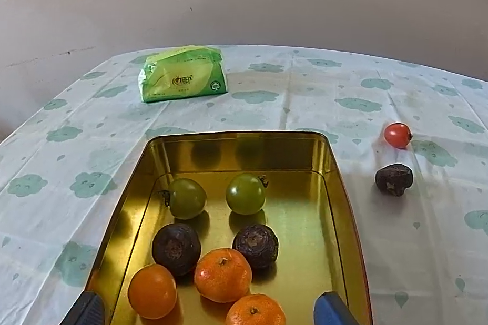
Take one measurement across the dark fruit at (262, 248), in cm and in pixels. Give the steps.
Real span: about 3.6 cm
Opposite edges: (242, 228), (274, 261)
Span in the image = sqrt((274 - 242)^2 + (261 - 228)^2) = 46 px
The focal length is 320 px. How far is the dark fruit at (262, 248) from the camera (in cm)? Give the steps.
Distance = focal length * real span / span in the image = 320 * 3.6 / 46 = 25.0 cm
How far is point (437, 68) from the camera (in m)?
0.69
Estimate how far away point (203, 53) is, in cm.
46.4
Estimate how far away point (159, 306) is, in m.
0.22
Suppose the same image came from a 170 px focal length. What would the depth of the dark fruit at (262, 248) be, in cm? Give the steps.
Distance = focal length * real span / span in the image = 170 * 3.6 / 46 = 13.3 cm
